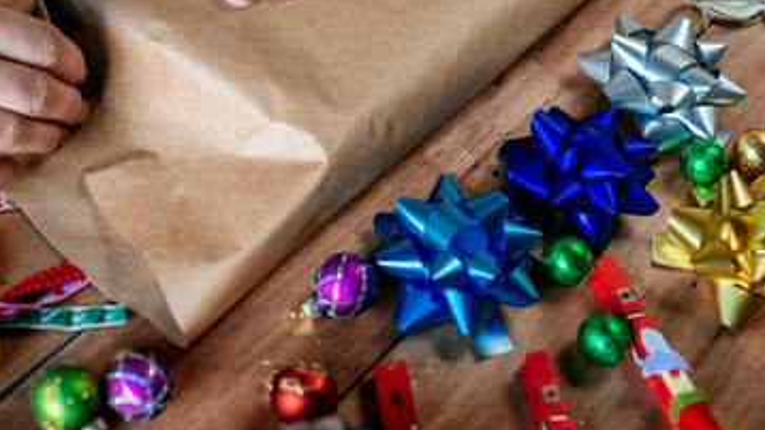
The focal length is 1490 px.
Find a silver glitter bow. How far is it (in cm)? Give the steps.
Pixel: (665, 80)
Edges: (599, 48), (727, 133)
Span in the image = sqrt((727 - 599)^2 + (133 - 48)^2) = 154 px
Physical span ≈ 7.7 cm
Depth = focal length * physical span / span in the image = 1490 * 7.7 / 154 = 74.5 cm
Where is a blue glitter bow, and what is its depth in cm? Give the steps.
Pixel: (458, 262)
Edges: (402, 200), (511, 347)
Span in the image = sqrt((511 - 402)^2 + (347 - 200)^2) = 183 px
Physical span ≈ 8.3 cm
Depth = focal length * physical span / span in the image = 1490 * 8.3 / 183 = 67.6 cm
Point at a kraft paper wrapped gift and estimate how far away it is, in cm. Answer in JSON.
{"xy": [332, 52], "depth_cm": 72.0}
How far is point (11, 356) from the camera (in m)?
0.681
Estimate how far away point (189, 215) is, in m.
0.694
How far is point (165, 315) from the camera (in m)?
0.675
